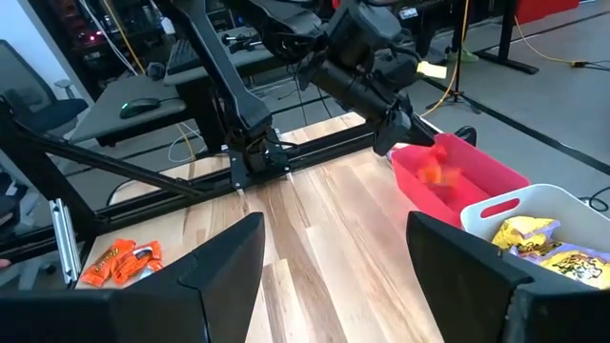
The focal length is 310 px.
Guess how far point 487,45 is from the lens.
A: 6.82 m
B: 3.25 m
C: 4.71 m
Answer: B: 3.25 m
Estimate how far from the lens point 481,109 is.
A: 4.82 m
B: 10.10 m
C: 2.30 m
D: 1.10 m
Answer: C: 2.30 m
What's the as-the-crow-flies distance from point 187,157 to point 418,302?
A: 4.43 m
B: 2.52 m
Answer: B: 2.52 m
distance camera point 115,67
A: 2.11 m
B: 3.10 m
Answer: B: 3.10 m
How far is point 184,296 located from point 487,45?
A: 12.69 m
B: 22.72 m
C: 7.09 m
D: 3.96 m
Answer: D: 3.96 m
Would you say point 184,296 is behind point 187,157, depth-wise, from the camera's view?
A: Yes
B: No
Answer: B: No
